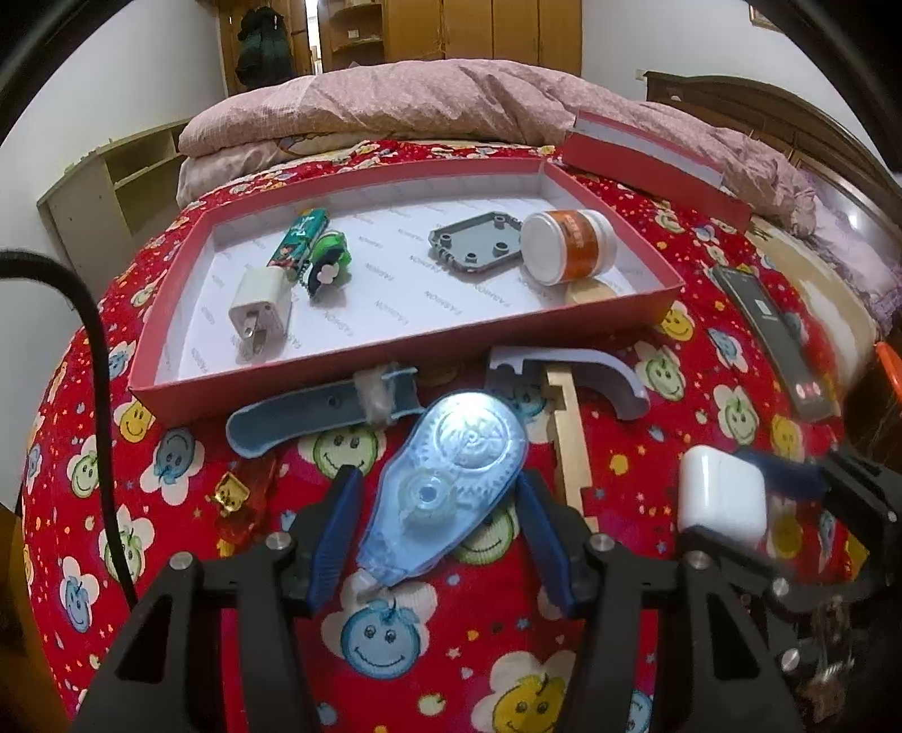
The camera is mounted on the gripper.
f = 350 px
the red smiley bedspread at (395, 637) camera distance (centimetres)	9.0
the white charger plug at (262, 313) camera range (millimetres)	144
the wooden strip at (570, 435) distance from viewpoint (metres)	0.122
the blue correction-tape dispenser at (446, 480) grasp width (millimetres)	37
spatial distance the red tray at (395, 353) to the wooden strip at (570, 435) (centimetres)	7.2
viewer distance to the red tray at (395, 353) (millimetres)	124
